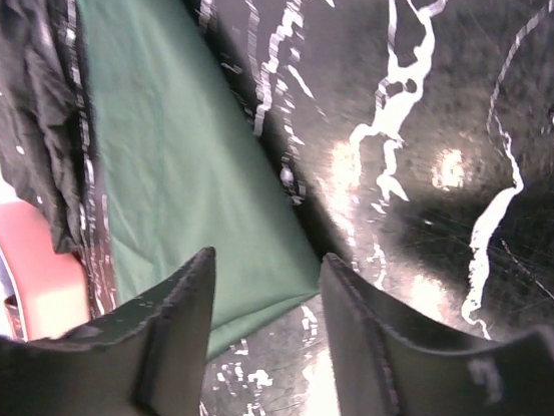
How far is the surface at (x=304, y=345) from where the picture was taken?
=> The camera is 205 mm from the surface at (x=304, y=345).
For this image, determine the depth of the surface at (x=69, y=167).
=> Somewhere near 440 mm.
Guess how far the surface at (x=433, y=307) is from the lens.
=> Around 145 mm.
The surface at (x=286, y=79) vs the surface at (x=219, y=130), which is nearer the lens?
=> The surface at (x=286, y=79), it seems.
distance camera the surface at (x=384, y=314)
=> About 85 mm.
distance camera the surface at (x=361, y=338)
=> Somewhere near 81 mm.
Based on this photo, what's the distance between the surface at (x=433, y=307) and the surface at (x=384, y=314)?
=> roughly 70 mm
